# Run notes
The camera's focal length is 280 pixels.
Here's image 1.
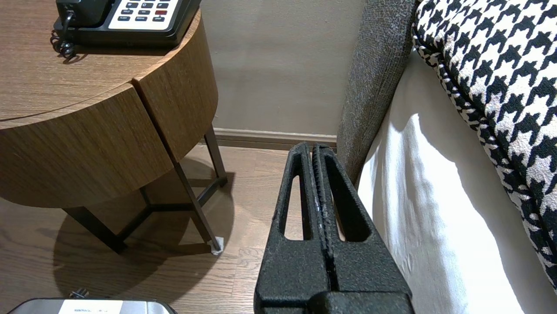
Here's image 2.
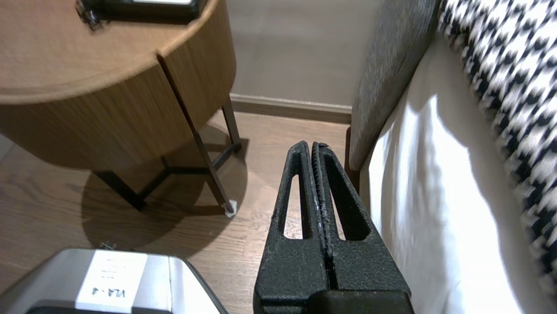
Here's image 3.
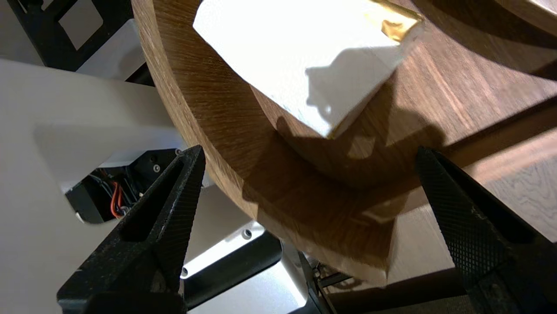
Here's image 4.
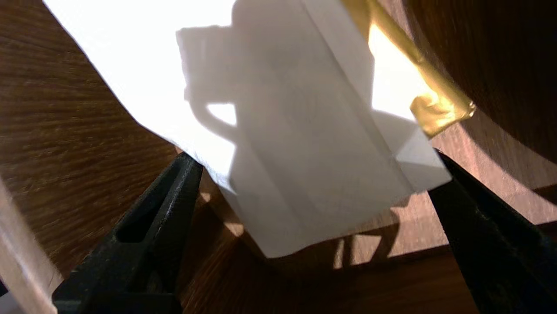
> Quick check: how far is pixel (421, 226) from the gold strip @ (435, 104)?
107mm
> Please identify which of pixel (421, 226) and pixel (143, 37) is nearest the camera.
Pixel (143, 37)
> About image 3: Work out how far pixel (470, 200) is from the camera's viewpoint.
80mm
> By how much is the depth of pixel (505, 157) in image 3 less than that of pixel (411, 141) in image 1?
204mm
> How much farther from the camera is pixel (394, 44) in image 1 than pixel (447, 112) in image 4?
270mm
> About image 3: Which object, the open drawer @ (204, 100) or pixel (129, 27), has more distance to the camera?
Pixel (129, 27)
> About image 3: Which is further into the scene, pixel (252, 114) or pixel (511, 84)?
Pixel (252, 114)
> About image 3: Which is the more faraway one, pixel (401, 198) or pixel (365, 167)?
Pixel (365, 167)
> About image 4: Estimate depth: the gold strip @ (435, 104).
93mm
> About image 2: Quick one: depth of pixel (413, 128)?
411mm
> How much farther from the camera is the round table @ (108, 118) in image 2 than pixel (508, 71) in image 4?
197mm
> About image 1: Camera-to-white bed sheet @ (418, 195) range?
345mm
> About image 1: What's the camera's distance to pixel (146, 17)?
363mm
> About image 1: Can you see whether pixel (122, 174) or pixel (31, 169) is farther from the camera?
Pixel (122, 174)
